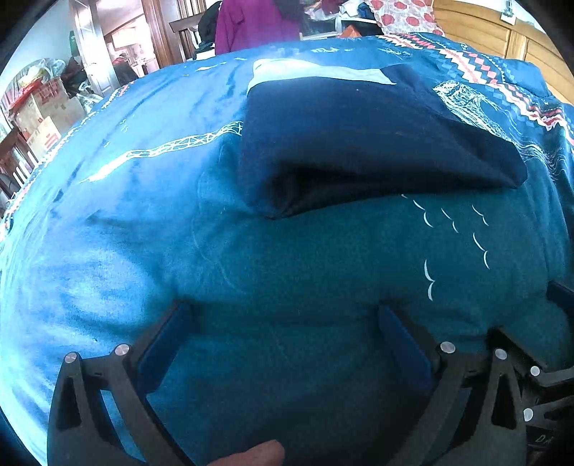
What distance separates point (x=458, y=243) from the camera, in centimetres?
10 centimetres
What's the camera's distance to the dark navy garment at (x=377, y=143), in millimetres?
138 millimetres
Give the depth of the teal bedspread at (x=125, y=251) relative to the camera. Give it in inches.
4 inches
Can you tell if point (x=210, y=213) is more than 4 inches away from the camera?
yes
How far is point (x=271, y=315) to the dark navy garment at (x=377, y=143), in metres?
0.13 metres
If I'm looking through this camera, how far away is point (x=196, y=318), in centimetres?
9 centimetres
